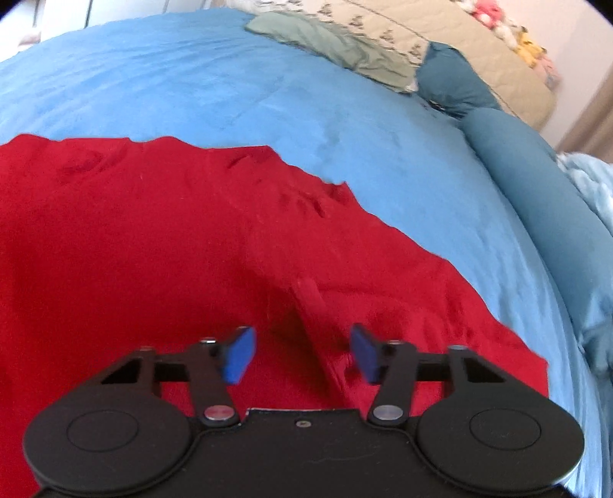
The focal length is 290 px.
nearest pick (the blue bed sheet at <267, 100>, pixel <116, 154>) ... pixel <116, 154>
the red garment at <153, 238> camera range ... 15.9 centimetres
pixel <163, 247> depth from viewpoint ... 15.8 centimetres
